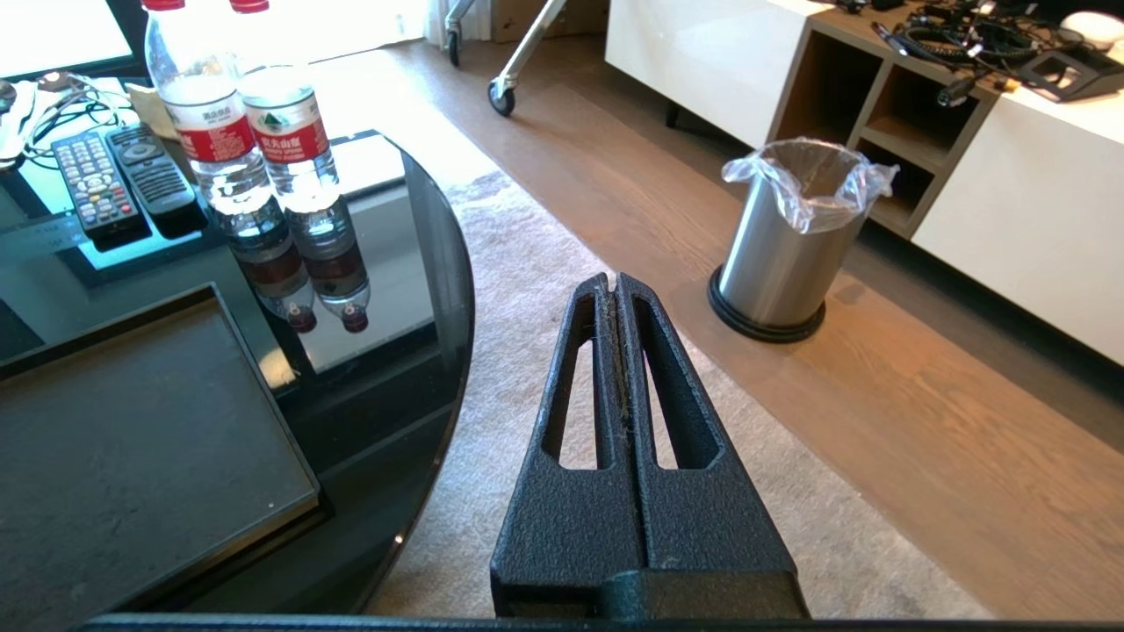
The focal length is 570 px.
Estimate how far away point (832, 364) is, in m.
1.045
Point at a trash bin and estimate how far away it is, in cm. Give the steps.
Position in the image: (767, 266)
Opposite edges: (749, 336), (821, 142)
Apparent size = sqrt((821 - 749)^2 + (336 - 142)^2) = 207 px
Physical size ≈ 36.5 cm
Distance = focal length * physical size / apparent size = 570 * 36.5 / 207 = 100.5 cm
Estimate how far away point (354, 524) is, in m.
0.366
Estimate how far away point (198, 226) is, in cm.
56.5
